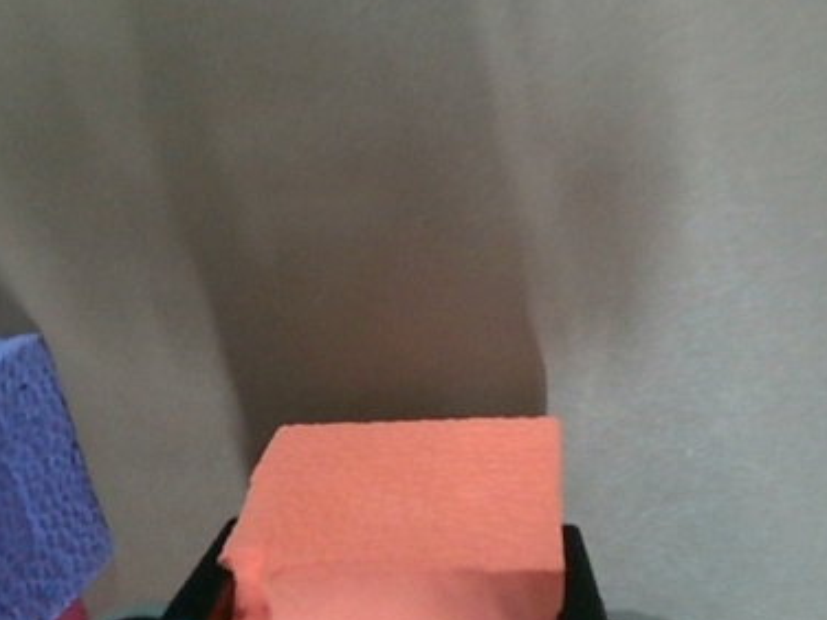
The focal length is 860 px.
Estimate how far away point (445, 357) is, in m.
0.186
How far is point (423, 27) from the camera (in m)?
0.168
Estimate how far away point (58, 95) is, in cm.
17.8
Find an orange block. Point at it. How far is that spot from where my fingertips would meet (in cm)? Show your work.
Where the fingertips would meet: pixel (402, 595), depth ≈ 16.4 cm
Orange block: pixel (392, 555), depth ≈ 13.1 cm
Ahead = object depth - fingertip depth = 13.1 - 16.4 = -3.3 cm
Right of the fingertips ≈ 0.1 cm
Down from the fingertips ≈ -1.9 cm
Distance = √(ahead² + right² + down²) = √((-3.3)² + 0.1² + (-1.9)²) = 3.8 cm
